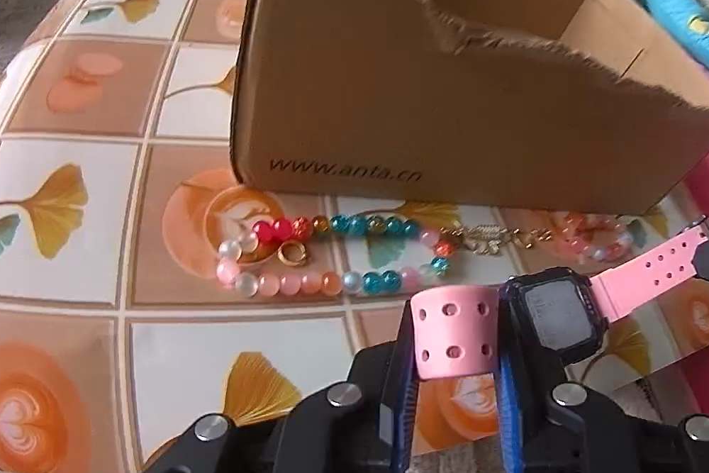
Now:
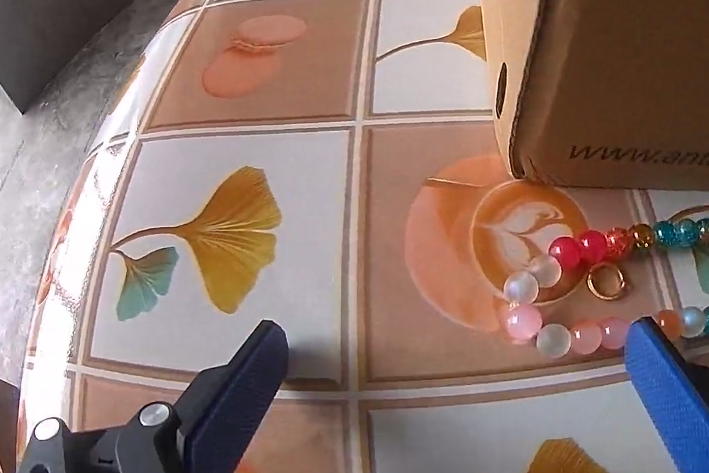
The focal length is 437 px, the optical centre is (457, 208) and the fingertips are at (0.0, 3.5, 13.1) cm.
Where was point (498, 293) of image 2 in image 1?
[216, 255]
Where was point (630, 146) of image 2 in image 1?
[312, 161]
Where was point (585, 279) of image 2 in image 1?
[278, 250]
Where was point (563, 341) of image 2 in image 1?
[251, 285]
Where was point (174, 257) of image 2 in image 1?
[17, 220]
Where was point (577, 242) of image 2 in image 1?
[271, 225]
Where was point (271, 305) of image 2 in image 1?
[76, 255]
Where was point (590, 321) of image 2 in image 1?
[273, 274]
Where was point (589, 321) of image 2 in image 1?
[271, 274]
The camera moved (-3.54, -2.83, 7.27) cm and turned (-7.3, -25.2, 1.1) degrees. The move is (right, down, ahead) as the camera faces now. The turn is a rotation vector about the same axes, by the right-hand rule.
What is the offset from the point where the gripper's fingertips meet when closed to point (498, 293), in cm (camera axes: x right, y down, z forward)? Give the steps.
In image 1: (216, 255)
Lens distortion: large, but it has little effect on this depth
Corrected for the turn = (216, 255) rotated by (7.3, 25.2, -1.1) degrees = (430, 198)
Shift in y = 198 - 293 = -95 px
Pixels from centre = 198 - 208 = -10 px
Depth = (focal length × move down - pixels from centre × move ahead) / shift = (437 × (-2.83) - (-10) × 7.27) / (-95) = (-1236.71 - (-72.7)) / (-95) = -1164.01 / (-95) = 12.3 cm
Right of the camera = (x - centre x) × depth / focal length = (498 - 457) × 12.3 / 437 = 1.2 cm
Down from the camera = (y - centre y) × depth / focal length = (293 - 208) × 12.3 / 437 = 2.4 cm
Offset = (right, down, depth) - fingertips = (1.2, 2.4, 12.3) - (0.0, 3.5, 13.1) = (1.2, -1.1, -0.8) cm
If I closed now, would that point be between the fingertips? maybe
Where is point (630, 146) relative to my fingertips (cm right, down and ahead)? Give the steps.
In image 1: (312, 161)
Lens distortion: too large to triangulate
Depth ≈ 13.2 cm
Right of the camera ≈ 5.6 cm
Down from the camera ≈ -2.0 cm
Offset = (right, down, depth) - fingertips = (5.6, -2.0, 13.2) - (0.0, 3.5, 13.1) = (5.6, -5.5, 0.1) cm
If I closed now, would that point be between the fingertips? no
